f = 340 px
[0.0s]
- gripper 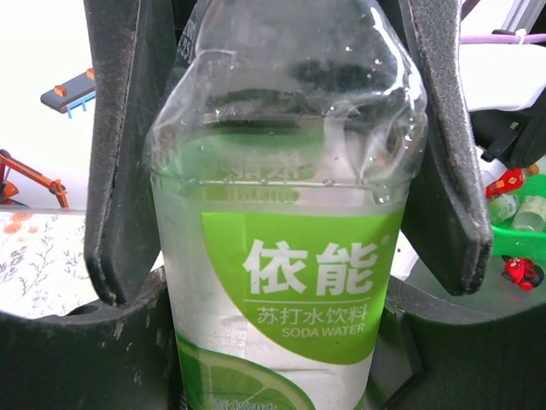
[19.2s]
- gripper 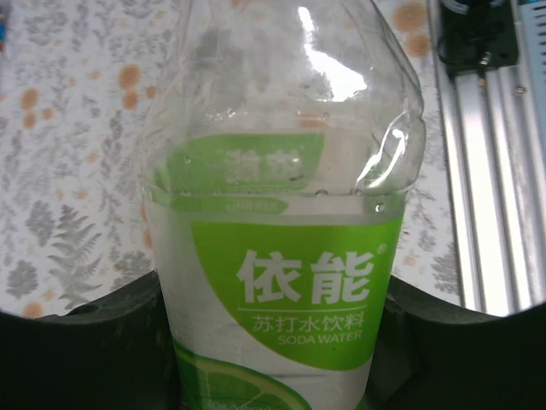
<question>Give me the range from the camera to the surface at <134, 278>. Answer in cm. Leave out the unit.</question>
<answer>45</answer>
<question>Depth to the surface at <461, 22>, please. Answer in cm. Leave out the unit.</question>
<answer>37</answer>
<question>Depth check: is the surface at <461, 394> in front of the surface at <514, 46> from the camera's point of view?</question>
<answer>yes</answer>
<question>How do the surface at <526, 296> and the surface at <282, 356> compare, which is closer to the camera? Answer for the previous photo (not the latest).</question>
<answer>surface at <282, 356></answer>
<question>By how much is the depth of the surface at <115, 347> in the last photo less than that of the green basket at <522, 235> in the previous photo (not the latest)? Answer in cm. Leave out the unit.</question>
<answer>63</answer>
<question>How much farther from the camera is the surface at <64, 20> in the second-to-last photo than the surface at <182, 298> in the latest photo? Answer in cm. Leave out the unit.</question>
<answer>45</answer>
